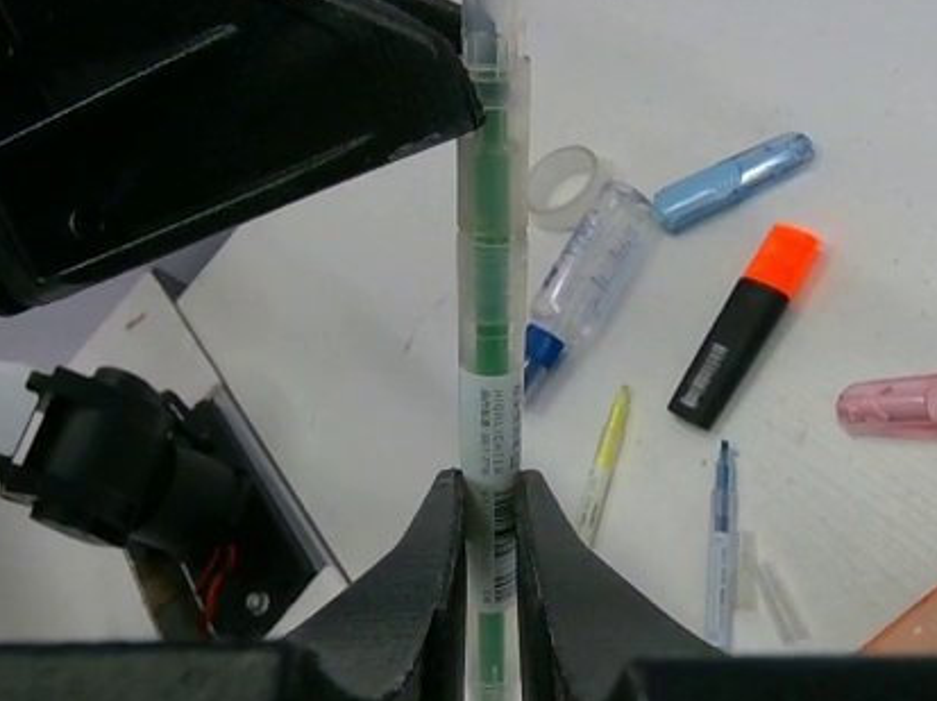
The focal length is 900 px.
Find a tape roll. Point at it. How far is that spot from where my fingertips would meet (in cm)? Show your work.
Where the fingertips would meet: pixel (494, 470), depth ≈ 14.9 cm
Tape roll: pixel (572, 162), depth ≈ 53.7 cm
Ahead = object depth - fingertip depth = 53.7 - 14.9 = 38.8 cm
Right of the fingertips ≈ 4.3 cm
Down from the fingertips ≈ -13.9 cm
Total distance = √(ahead² + right² + down²) = √(38.8² + 4.3² + (-13.9)²) = 41.4 cm
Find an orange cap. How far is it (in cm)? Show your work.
Position in the image: (786, 257)
Edge pixels: (769, 287), (798, 230)
Apparent size = √((798 - 769)² + (287 - 230)²) = 64 px
Physical size ≈ 3.1 cm
Depth = focal length · physical size / apparent size = 900 · 3.1 / 64 = 43.6 cm
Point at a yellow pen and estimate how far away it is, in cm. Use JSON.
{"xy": [600, 484], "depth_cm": 43.0}
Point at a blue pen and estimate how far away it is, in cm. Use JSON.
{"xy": [724, 541], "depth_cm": 38.1}
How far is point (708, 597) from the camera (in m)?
0.376
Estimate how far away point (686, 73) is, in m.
0.529
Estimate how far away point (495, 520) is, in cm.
13.3
